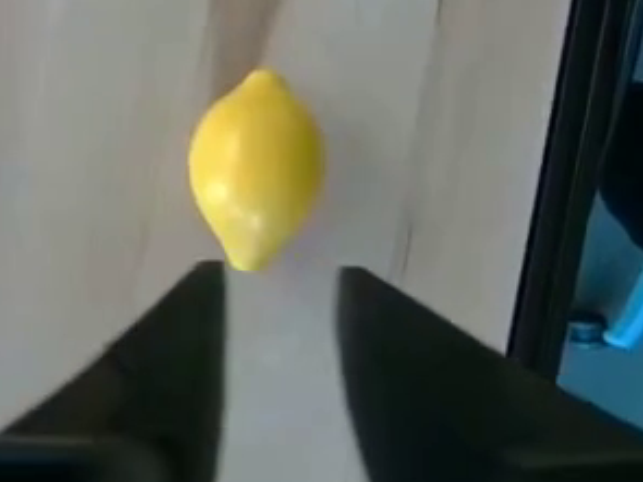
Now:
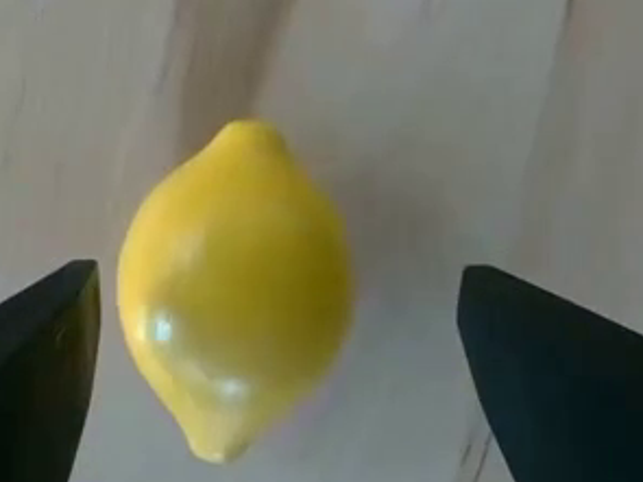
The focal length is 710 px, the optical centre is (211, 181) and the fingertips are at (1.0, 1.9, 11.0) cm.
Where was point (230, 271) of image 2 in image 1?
[256, 154]
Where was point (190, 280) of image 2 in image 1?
[234, 161]
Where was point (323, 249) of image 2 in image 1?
[308, 140]
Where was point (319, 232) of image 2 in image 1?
[305, 130]
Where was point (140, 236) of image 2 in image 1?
[201, 139]
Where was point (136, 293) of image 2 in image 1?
[200, 171]
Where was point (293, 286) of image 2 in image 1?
[291, 161]
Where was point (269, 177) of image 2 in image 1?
[275, 101]
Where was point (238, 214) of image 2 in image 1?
[259, 123]
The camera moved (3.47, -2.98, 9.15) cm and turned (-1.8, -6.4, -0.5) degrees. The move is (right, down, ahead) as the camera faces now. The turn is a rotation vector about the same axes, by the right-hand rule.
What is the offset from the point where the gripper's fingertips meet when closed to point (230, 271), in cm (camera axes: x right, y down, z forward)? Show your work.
Same point in image 1: (256, 154)
Lens distortion: small
Without the rotation = (256, 154) rotated by (1.8, 6.4, 0.5) degrees = (337, 132)
Shift in y = 132 - 271 = -139 px
Pixels from centre = 132 - 181 = -49 px
Depth = (focal length * move down - pixels from centre * move ahead) / shift = (710 * (-2.98) - (-49) * 9.15) / (-139) = (-2115.8 - (-448.35)) / (-139) = -1667.45 / (-139) = 12.0 cm
Right of the camera = (x - centre x) * depth / focal length = (230 - 211) * 12.0 / 710 = 0.3 cm
Down from the camera = (y - centre y) * depth / focal length = (271 - 181) * 12.0 / 710 = 1.5 cm
Offset = (right, down, depth) - fingertips = (0.3, 1.5, 12.0) - (1.0, 1.9, 11.0) = (-0.7, -0.4, 1.0) cm
Would the fingertips close on that exact spot? maybe
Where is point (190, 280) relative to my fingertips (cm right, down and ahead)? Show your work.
Same point in image 1: (234, 161)
Lens distortion: small
Without the rotation = (234, 161) rotated by (1.8, 6.4, 0.5) degrees = (314, 139)
Shift in y = 139 - 280 = -141 px
Pixels from centre = 139 - 181 = -42 px
Depth = (focal length * move down - pixels from centre * move ahead) / shift = (710 * (-2.98) - (-42) * 9.15) / (-141) = (-2115.8 - (-384.3)) / (-141) = -1731.5 / (-141) = 12.3 cm
Right of the camera = (x - centre x) * depth / focal length = (190 - 211) * 12.3 / 710 = -0.4 cm
Down from the camera = (y - centre y) * depth / focal length = (280 - 181) * 12.3 / 710 = 1.7 cm
Offset = (right, down, depth) - fingertips = (-0.4, 1.7, 12.3) - (1.0, 1.9, 11.0) = (-1.4, -0.2, 1.3) cm
Would the fingertips close on that exact spot? maybe
